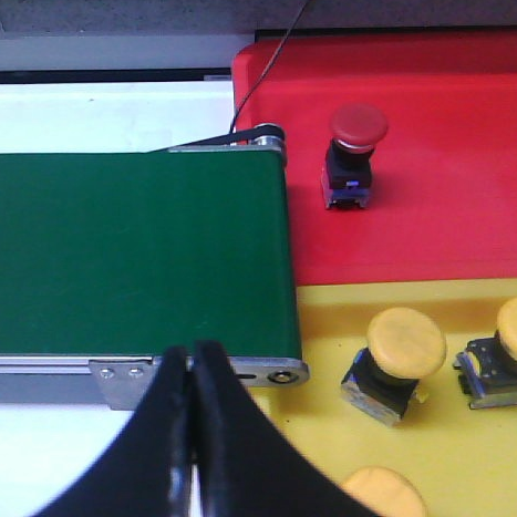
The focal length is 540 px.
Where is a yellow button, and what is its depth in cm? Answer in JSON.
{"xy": [380, 488], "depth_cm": 23.2}
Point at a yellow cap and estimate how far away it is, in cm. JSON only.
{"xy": [406, 342], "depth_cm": 26.8}
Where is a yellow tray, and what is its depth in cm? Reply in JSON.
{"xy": [475, 462], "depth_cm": 30.4}
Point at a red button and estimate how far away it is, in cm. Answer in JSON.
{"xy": [360, 124], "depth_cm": 36.0}
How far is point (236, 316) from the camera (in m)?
0.292
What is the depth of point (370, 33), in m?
0.477
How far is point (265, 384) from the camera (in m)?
0.291
